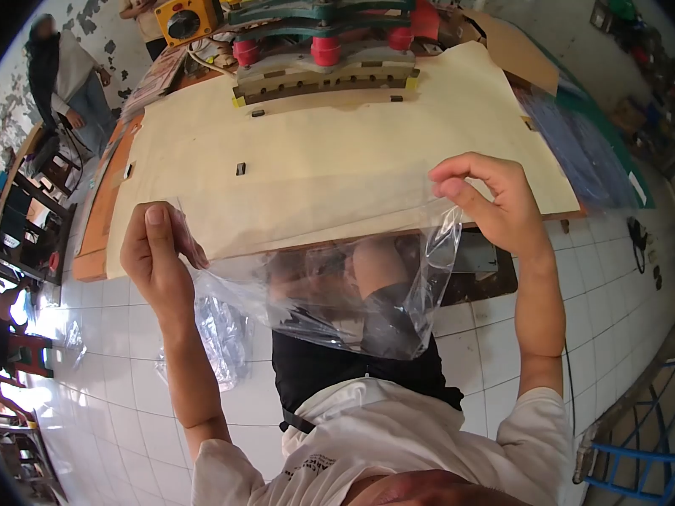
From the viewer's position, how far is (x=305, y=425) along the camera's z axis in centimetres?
41.1

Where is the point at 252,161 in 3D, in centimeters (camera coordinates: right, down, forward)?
(-13.7, -14.6, 38.6)

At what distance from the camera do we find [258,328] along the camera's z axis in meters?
1.198

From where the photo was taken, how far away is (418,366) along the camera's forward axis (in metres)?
0.485

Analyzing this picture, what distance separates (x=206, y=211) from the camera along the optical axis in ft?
1.193

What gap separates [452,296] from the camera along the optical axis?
106.1cm

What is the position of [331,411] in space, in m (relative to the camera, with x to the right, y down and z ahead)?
(-0.014, 0.301, 0.431)

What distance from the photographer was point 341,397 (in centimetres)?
45.2

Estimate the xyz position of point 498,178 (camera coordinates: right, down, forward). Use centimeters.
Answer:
(13.2, -6.3, 18.1)

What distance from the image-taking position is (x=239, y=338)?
1.092 metres

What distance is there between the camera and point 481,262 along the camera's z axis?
106.1cm

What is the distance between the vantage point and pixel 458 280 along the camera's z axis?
108.6 cm

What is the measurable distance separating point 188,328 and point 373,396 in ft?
1.133
